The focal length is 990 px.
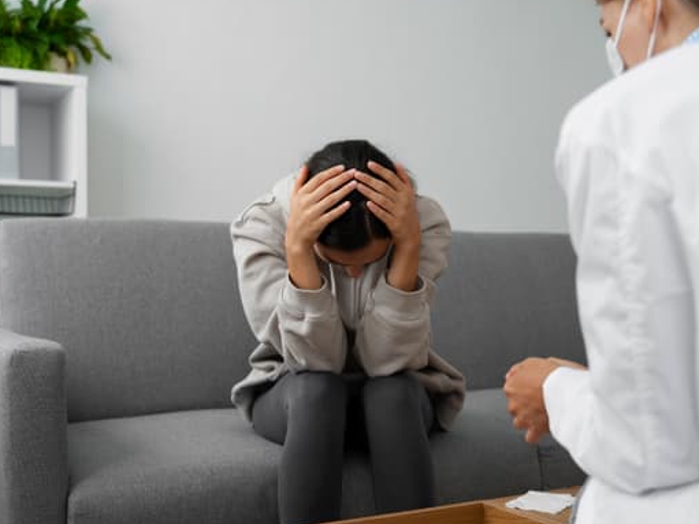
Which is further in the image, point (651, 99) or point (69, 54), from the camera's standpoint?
point (69, 54)

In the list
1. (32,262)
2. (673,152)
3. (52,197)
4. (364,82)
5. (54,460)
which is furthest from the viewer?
(364,82)

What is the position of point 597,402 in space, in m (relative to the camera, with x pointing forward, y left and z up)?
(0.75, -0.19, -0.11)

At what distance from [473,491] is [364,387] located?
1.20ft

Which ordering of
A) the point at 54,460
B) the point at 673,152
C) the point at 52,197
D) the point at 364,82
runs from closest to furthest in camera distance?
the point at 673,152 < the point at 54,460 < the point at 52,197 < the point at 364,82

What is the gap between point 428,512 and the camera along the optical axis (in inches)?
57.2

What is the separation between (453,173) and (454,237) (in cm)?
146

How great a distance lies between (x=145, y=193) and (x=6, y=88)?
2.23 feet

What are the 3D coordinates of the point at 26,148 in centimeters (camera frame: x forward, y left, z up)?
(328, 107, 37)

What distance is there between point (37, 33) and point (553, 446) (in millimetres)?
2041

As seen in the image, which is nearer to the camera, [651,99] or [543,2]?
[651,99]

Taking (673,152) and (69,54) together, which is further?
(69,54)

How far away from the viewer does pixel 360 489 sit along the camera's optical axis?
187 cm

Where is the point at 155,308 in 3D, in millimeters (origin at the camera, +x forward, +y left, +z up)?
(2270, 445, -107)

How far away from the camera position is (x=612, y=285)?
0.71m

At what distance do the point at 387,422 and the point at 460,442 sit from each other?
31cm

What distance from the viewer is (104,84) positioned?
11.2 ft

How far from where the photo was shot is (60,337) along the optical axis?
2.16 meters

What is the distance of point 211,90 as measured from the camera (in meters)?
3.62

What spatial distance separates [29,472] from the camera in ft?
5.48

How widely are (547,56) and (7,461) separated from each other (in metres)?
3.35

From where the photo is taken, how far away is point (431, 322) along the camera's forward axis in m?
2.59

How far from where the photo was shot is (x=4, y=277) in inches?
85.7
